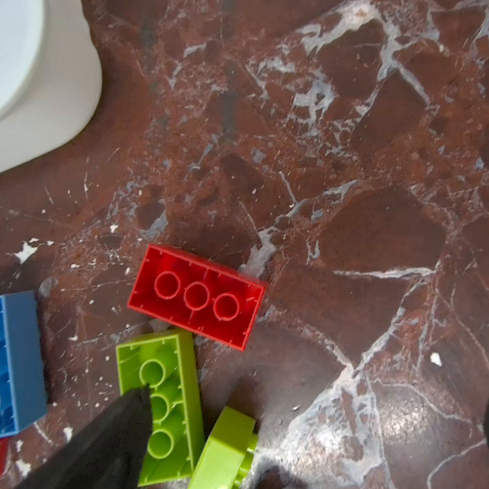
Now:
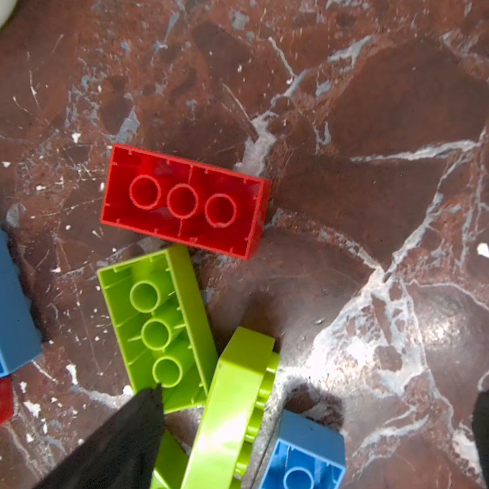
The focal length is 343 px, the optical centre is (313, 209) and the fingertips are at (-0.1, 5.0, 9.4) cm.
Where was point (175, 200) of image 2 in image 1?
[190, 294]
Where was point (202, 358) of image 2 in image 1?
[192, 433]
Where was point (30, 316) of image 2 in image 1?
[43, 379]
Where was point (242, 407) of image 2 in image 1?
[222, 484]
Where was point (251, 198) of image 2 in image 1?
[252, 299]
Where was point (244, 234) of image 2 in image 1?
[243, 329]
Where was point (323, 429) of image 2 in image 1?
out of view
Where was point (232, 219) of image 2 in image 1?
[234, 315]
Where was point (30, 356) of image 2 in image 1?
[37, 416]
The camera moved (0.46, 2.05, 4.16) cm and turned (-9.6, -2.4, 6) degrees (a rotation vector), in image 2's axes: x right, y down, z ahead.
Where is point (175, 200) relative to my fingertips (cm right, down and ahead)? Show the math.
Same point in image 1: (190, 294)
Lens distortion: small, but non-square pixels can throw off triangulation
Depth ~ 14.4 cm
Right of the camera = (x - centre x) * depth / focal length = (175 - 313) * 14.4 / 343 = -5.8 cm
Down from the camera = (y - centre y) * depth / focal length = (200 - 209) * 14.4 / 343 = -0.4 cm
From the fingertips = (right, down, depth) - fingertips = (-5.8, -0.4, 14.4) - (-0.1, 5.0, 9.4) = (-5.7, -5.4, 5.0) cm
If I closed now, would that point be between the fingertips? no
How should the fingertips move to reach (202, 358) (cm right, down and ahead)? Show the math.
Same point in image 1: (192, 433)
Lens distortion: small, but non-square pixels can throw off triangulation
Depth ~ 14.8 cm
Right of the camera ~ -4.8 cm
Down from the camera ~ 6.0 cm
From the fingertips = (right, down, depth) - fingertips = (-4.8, 6.0, 14.8) - (-0.1, 5.0, 9.4) = (-4.7, 1.0, 5.4) cm
If I closed now, would that point be between the fingertips? no
